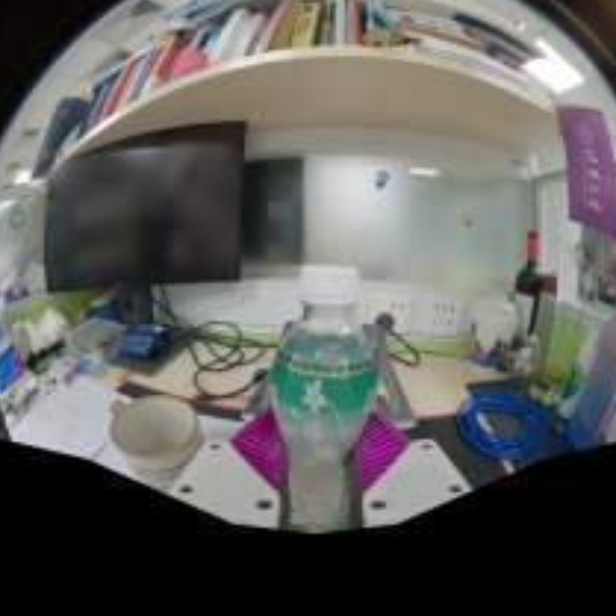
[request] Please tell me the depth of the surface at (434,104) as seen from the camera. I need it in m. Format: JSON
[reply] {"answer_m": 0.269}
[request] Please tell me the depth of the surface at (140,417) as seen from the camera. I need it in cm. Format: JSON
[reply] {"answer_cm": 19.2}
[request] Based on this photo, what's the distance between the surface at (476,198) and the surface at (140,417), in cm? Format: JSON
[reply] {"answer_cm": 66.4}
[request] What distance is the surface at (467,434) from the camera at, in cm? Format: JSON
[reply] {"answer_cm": 24.7}
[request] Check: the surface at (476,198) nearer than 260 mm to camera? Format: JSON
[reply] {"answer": false}
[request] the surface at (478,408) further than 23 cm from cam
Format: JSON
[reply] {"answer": true}
